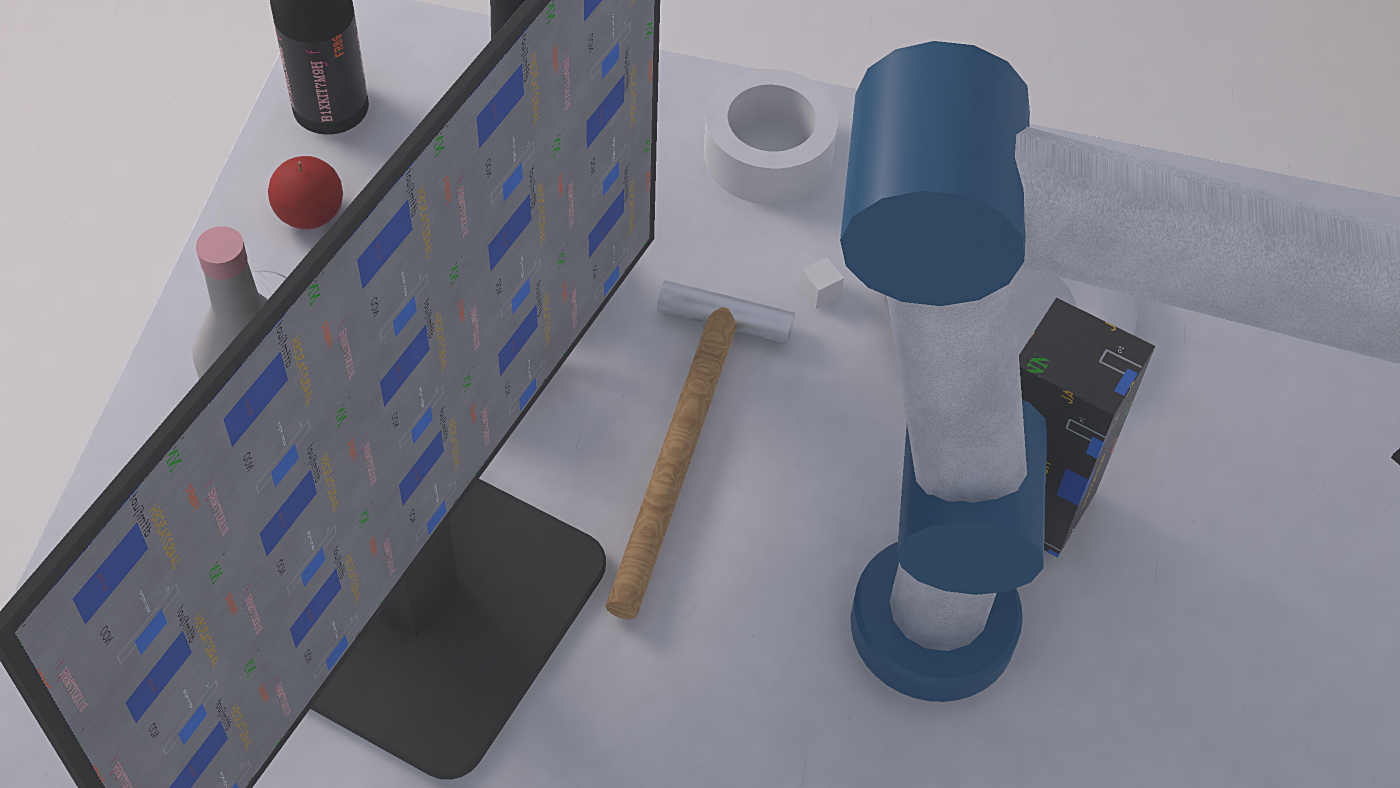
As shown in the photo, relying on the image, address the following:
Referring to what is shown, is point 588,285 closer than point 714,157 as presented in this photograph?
Yes

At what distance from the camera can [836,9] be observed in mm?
2749

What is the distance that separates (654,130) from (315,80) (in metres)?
0.40

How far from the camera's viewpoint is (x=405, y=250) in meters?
1.07

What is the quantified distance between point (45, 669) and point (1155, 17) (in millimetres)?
2195

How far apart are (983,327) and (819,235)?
0.58 meters

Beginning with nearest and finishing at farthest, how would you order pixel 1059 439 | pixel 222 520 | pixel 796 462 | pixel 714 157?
pixel 222 520
pixel 1059 439
pixel 796 462
pixel 714 157

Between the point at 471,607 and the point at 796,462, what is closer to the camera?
the point at 471,607

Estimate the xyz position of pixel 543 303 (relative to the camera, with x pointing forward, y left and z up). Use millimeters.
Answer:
(1308, 107, 62)

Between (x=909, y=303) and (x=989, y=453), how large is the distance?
153mm

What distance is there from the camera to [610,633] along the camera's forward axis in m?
1.42

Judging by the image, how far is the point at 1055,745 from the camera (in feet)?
4.54

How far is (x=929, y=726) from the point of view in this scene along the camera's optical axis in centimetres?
138.9

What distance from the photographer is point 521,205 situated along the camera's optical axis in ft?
3.92

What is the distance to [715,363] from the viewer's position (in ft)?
5.02

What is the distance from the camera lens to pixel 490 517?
146.0 centimetres

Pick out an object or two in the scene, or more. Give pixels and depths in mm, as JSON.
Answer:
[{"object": "monitor", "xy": [366, 451], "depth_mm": 1144}]

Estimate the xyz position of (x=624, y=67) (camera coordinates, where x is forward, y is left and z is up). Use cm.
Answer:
(125.2, 4.9, 21.3)
